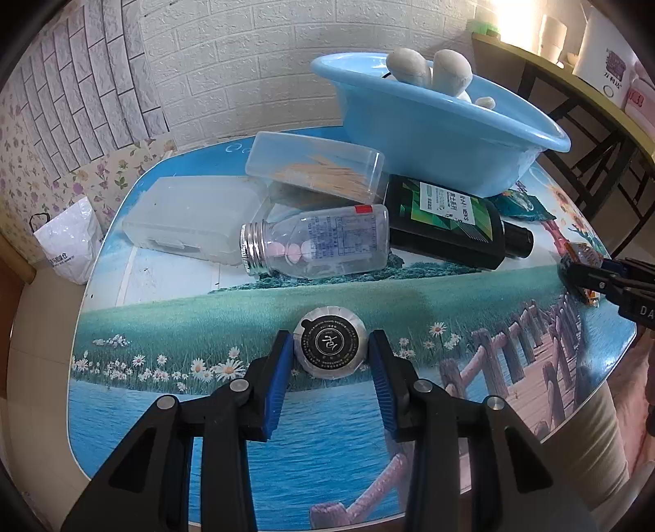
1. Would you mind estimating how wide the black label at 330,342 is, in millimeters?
28 millimeters
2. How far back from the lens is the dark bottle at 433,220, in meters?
0.149 meters
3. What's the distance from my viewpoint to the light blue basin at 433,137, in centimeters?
13.9 centimeters
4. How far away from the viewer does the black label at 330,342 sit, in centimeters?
12.3 centimeters
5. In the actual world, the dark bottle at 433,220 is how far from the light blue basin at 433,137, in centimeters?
5.7 centimeters
